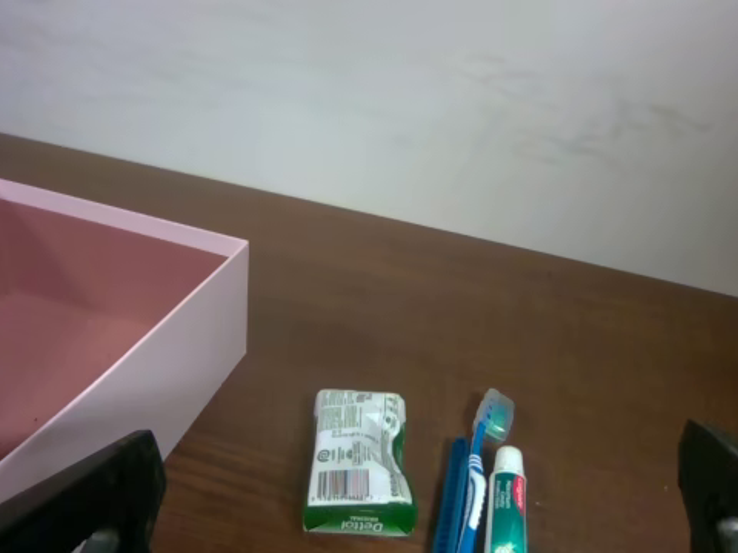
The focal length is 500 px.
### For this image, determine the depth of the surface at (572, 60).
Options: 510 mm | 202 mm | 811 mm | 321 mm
510 mm

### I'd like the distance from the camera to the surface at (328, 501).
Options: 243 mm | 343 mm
243 mm

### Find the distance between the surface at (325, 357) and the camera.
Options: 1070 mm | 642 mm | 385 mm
385 mm

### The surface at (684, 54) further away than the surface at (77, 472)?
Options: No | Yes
Yes

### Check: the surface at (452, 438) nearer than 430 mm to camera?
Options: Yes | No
Yes

